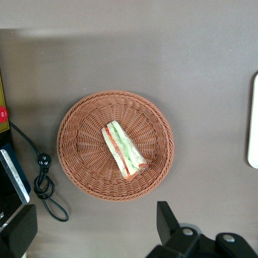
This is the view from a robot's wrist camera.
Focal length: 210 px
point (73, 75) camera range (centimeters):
53.7
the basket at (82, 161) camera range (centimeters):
56.3
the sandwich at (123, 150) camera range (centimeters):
51.7
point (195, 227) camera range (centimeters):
61.2
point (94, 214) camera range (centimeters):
62.0
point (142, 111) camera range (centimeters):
53.9
